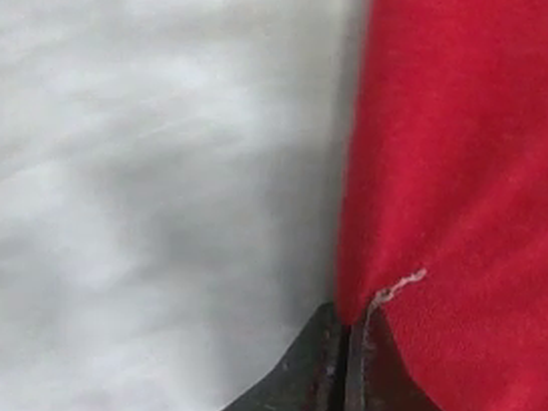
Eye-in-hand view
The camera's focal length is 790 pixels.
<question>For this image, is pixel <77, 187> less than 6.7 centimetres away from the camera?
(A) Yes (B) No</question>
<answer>(B) No</answer>
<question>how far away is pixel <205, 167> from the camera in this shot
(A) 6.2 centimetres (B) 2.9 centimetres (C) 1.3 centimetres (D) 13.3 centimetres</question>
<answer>(D) 13.3 centimetres</answer>
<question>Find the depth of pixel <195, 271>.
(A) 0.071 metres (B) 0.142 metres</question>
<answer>(B) 0.142 metres</answer>
